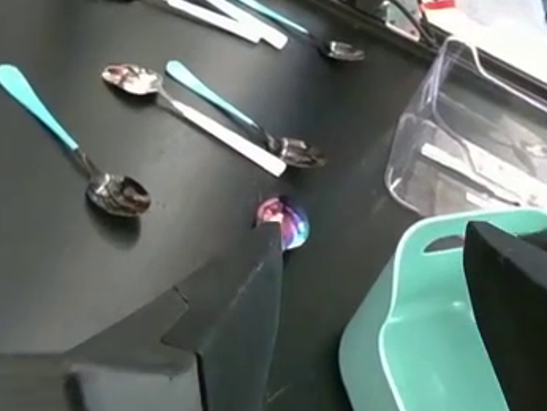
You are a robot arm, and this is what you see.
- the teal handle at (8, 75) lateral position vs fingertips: left 266 millimetres
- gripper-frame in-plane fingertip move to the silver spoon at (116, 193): left 168 millimetres and down 96 millimetres
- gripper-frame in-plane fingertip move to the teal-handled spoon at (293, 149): left 51 millimetres and down 103 millimetres
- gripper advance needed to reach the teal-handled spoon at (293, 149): 349 millimetres
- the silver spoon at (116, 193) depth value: 363 millimetres
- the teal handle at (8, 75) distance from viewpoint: 395 millimetres
